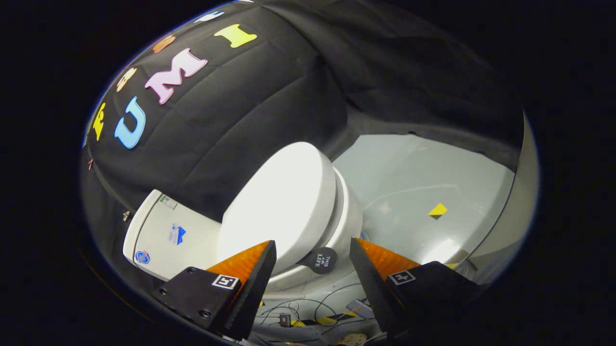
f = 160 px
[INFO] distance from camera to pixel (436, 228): 0.35 m
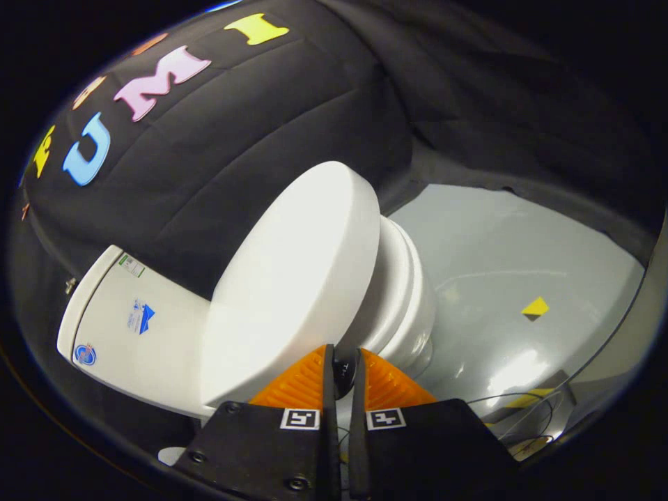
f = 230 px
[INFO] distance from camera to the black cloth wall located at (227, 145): 0.62 m
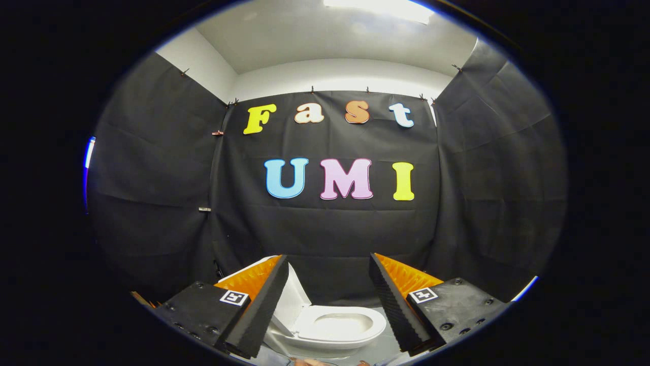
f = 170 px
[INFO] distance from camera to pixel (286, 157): 1.15 m
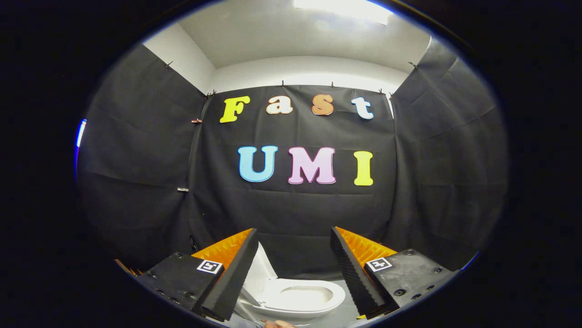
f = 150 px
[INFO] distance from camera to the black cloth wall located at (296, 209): 1.00 m
